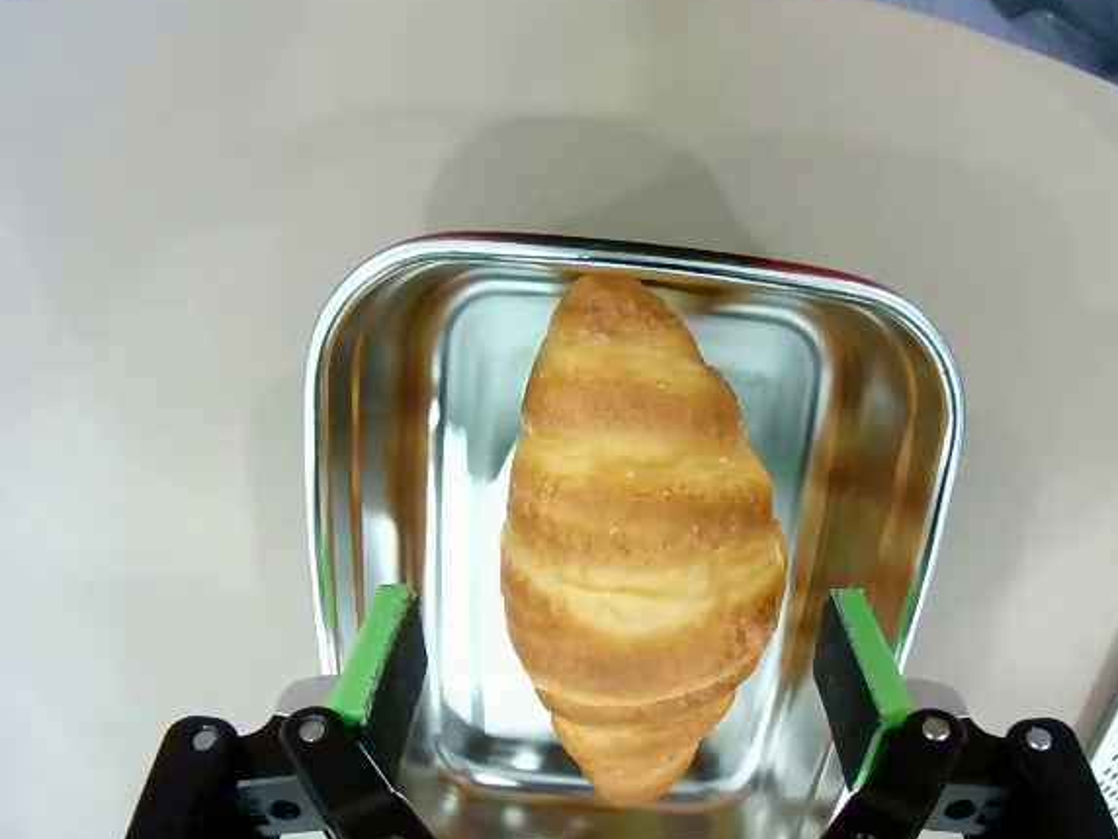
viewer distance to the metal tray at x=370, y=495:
156 mm
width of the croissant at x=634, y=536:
63 mm
